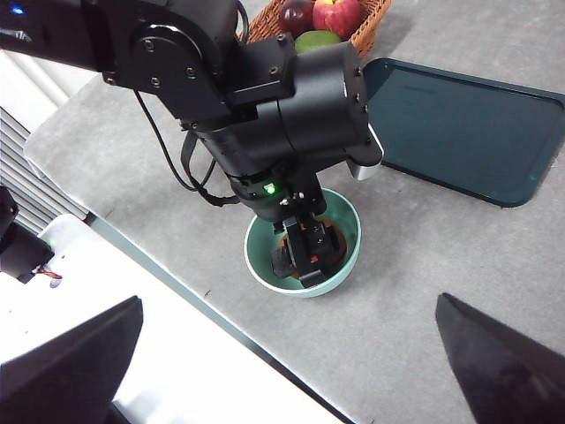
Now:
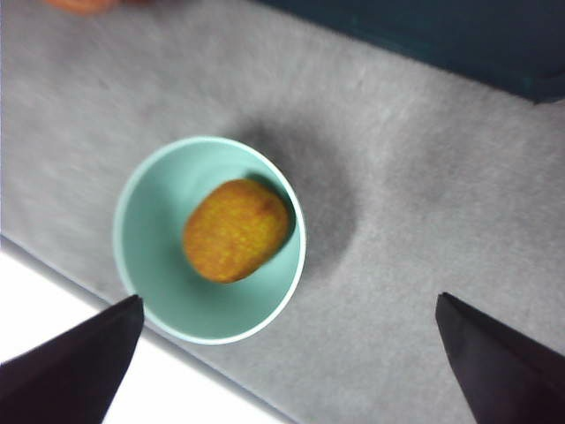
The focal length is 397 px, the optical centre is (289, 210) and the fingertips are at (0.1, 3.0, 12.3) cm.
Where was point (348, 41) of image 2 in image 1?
[394, 171]
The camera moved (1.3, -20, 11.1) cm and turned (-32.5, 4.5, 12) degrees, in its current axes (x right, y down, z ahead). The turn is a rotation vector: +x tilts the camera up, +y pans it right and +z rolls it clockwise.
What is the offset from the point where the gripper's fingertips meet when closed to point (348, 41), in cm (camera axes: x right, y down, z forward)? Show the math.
In image 1: (394, 171)
Lens distortion: small
Without the rotation = (394, 171) rotated by (32.5, -4.5, -12) degrees = (344, -122)
Disparity in y = -122 − 41 = -163 px
Pixels from centre = -122 − 210 = -332 px
Depth = (focal length × move down − pixels from centre × move ahead) / disparity = (397 × (-20) − (-332) × 11.1) / (-163) = (-7940 − (-3685.2)) / (-163) = -4254.8 / (-163) = 26.1 cm
Right of the camera = (x − centre x) × depth / focal length = (348 − 289) × 26.1 / 397 = 3.9 cm
Down from the camera = (y − centre y) × depth / focal length = (41 − 210) × 26.1 / 397 = -11.1 cm
From the fingertips = (right, down, depth) − fingertips = (3.9, -11.1, 26.1) − (0.1, 3.0, 12.3) = (3.8, -14.1, 13.8) cm
Between the fingers? no
